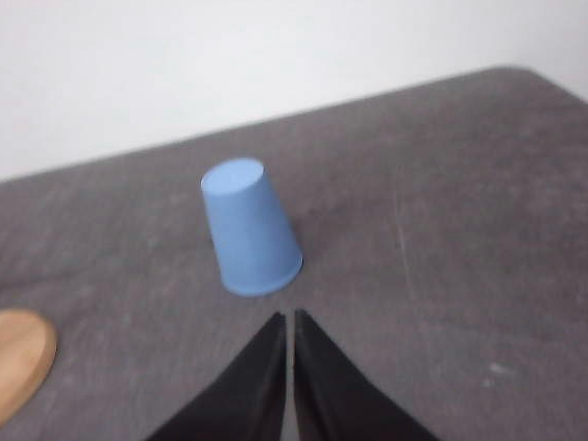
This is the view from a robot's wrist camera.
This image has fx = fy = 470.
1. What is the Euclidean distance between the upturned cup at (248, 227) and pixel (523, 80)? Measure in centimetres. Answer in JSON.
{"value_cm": 51.4}
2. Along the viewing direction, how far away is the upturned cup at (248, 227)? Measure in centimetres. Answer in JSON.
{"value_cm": 40.2}
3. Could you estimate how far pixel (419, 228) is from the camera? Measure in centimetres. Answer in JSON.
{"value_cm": 46.7}
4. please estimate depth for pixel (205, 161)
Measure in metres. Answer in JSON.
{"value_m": 0.682}
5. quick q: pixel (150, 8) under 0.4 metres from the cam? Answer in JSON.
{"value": false}
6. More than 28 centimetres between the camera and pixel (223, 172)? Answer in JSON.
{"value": true}
